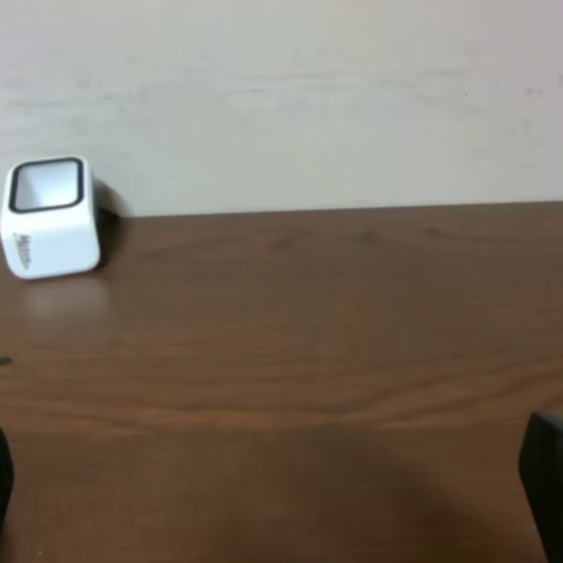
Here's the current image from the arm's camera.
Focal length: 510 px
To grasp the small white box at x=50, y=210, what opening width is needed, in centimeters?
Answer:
8.8 cm
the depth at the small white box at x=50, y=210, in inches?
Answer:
18.7 in
